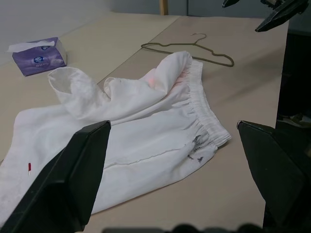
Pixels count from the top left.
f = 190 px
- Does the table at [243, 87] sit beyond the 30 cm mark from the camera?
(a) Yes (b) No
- (a)
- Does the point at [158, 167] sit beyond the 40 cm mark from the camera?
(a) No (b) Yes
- (a)
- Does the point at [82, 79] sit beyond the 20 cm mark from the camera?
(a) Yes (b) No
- (a)
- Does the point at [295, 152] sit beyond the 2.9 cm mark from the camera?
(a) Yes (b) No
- (a)
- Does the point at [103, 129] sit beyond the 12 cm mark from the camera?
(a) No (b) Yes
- (a)
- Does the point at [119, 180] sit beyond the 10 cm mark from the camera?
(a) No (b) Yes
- (b)
